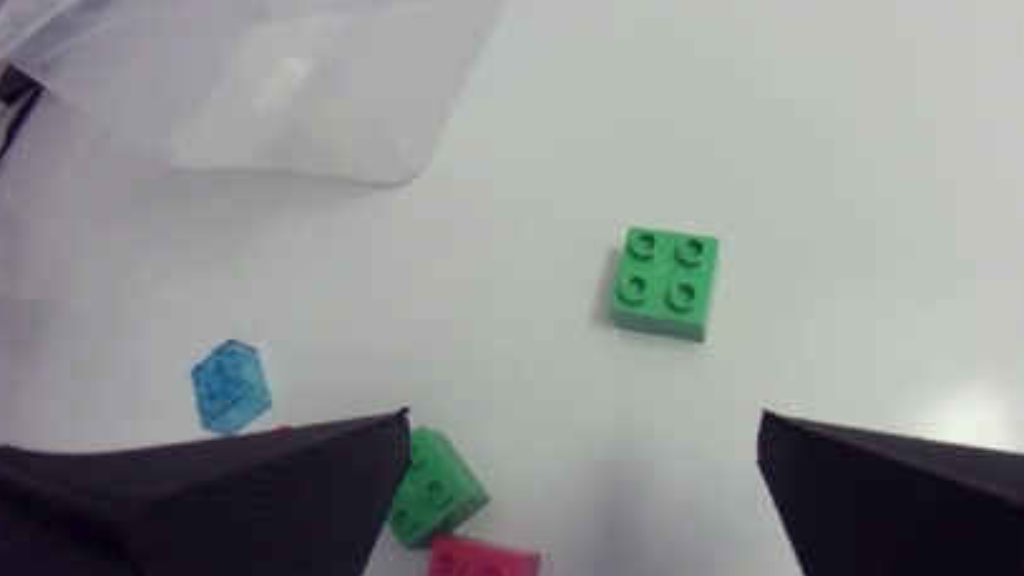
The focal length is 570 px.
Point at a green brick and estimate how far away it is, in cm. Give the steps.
Location: (667, 277)
Edges: (654, 332), (670, 233)
Apparent size = √((670 − 654)² + (332 − 233)²) = 100 px
Actual size ≈ 3.4 cm
Distance = focal length × actual size / apparent size = 570 × 3.4 / 100 = 19.4 cm
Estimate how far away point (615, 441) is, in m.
0.188
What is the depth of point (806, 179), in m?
0.210
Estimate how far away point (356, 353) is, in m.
0.224
